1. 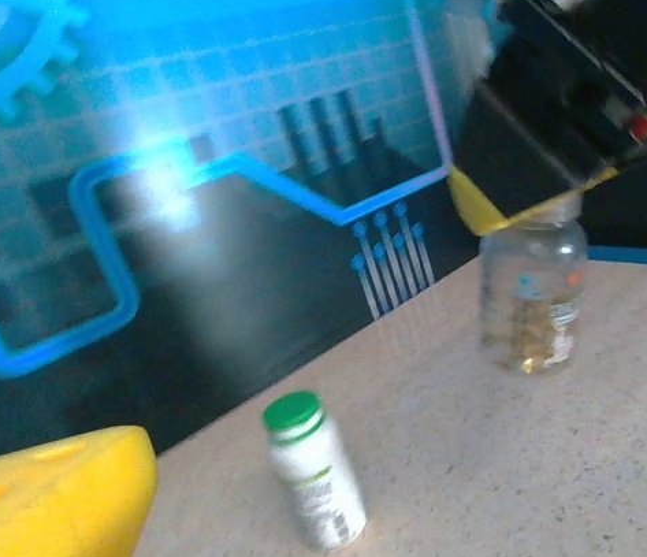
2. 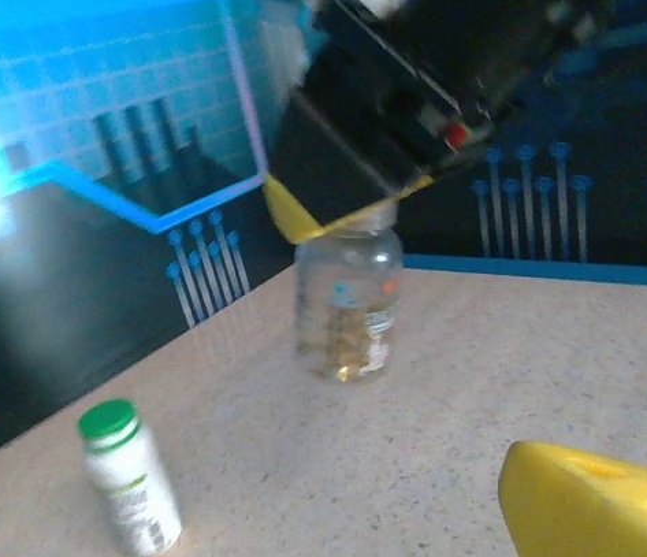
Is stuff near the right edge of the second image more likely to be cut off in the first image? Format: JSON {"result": "yes"}
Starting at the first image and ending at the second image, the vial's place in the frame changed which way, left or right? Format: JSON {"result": "left"}
